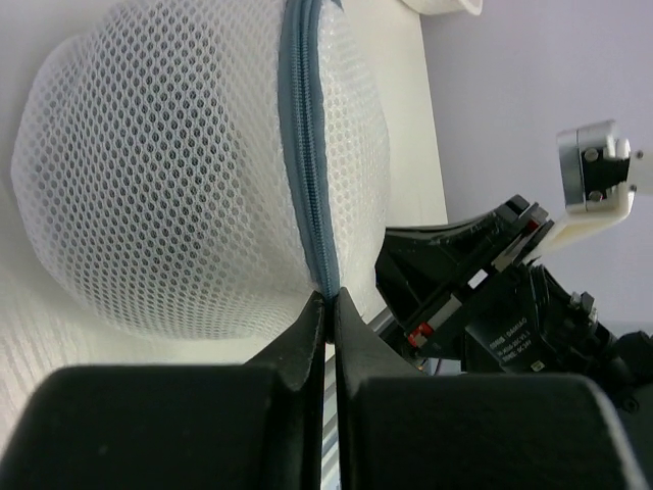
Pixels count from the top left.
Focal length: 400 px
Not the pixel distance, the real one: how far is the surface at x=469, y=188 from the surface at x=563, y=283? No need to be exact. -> 24 centimetres
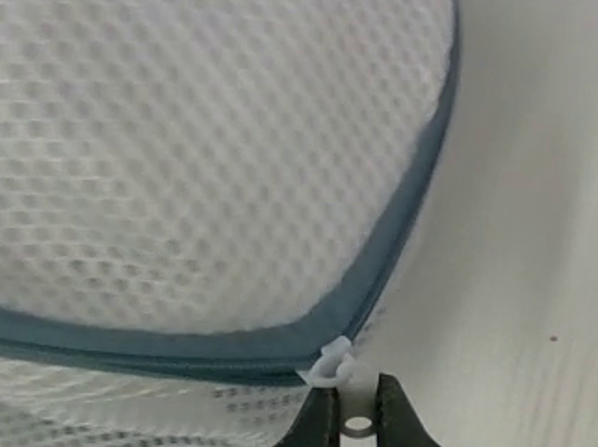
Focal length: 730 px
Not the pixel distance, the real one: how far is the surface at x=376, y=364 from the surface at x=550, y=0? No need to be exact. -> 15 centimetres
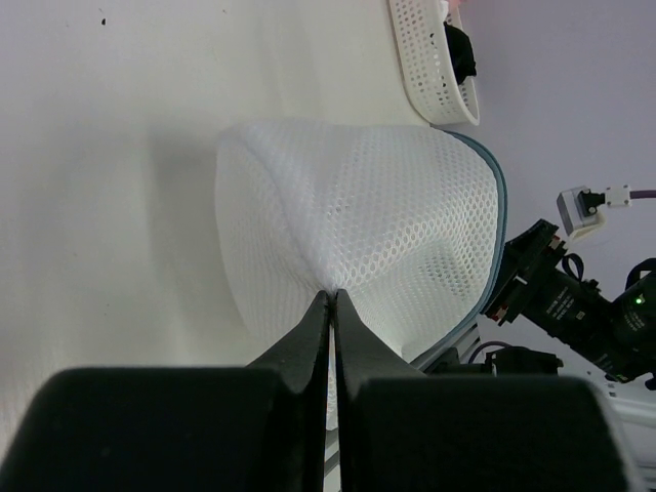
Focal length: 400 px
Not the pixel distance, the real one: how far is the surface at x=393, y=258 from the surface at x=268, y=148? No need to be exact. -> 6 centimetres
